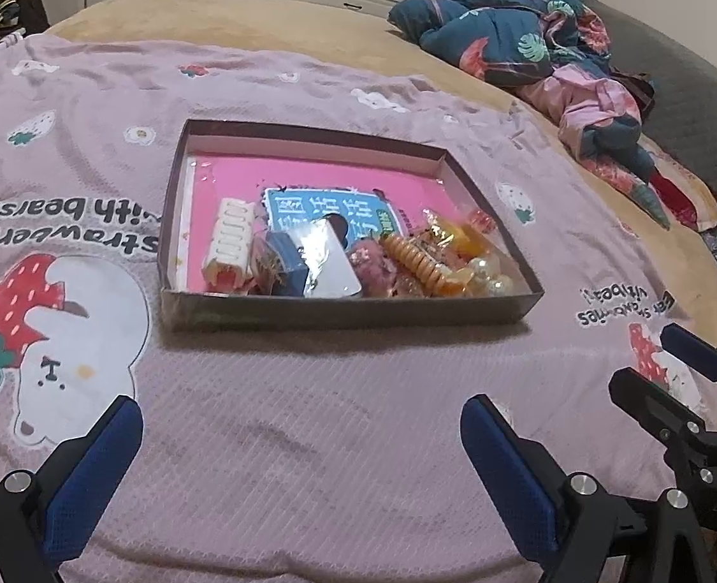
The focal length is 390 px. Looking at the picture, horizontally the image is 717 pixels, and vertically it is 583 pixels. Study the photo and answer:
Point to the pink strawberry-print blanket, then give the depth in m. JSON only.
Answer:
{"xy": [300, 449], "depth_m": 0.204}

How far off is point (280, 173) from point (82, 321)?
0.789 ft

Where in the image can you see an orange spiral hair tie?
(418,265)

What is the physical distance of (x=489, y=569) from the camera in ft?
0.593

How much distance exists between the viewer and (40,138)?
295 millimetres

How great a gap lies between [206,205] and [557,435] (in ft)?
1.124

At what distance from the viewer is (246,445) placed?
0.196 m

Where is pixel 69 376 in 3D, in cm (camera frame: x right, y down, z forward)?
(-16.4, 5.0, 17.8)

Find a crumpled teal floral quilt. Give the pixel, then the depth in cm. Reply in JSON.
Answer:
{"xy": [523, 28], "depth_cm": 93.5}

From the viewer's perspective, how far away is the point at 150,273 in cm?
25.3

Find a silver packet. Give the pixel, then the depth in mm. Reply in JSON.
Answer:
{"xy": [329, 264], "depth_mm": 280}

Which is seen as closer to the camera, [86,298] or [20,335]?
[20,335]

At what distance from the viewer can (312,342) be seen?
259 millimetres

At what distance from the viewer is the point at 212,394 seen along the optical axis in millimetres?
208

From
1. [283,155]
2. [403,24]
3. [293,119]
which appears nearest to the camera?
[283,155]

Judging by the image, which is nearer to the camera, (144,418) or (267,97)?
(144,418)

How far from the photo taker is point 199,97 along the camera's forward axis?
1.377 ft

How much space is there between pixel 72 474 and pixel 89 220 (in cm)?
26.6

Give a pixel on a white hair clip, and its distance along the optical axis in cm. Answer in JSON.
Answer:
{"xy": [230, 236], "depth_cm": 24.5}

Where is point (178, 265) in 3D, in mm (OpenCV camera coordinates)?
(-129, -19, 261)

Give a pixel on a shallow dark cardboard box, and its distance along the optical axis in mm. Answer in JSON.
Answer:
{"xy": [351, 313], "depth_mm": 257}

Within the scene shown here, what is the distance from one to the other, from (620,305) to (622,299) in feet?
0.039

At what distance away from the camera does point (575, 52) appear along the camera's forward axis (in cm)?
92.9
